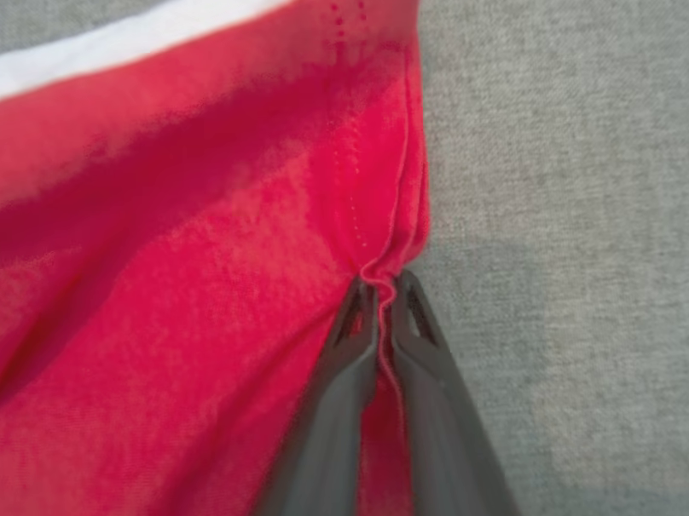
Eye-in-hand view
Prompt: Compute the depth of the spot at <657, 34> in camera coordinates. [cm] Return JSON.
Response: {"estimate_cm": 9.5}

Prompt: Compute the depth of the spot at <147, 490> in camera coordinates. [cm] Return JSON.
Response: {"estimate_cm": 9.8}

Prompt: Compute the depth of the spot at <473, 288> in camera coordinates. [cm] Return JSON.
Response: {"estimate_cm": 9.6}

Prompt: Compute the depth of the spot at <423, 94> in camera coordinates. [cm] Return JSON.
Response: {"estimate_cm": 10.0}

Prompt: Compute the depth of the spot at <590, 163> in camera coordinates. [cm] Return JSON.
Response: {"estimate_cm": 9.4}

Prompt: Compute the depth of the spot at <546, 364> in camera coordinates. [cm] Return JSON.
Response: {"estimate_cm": 9.3}

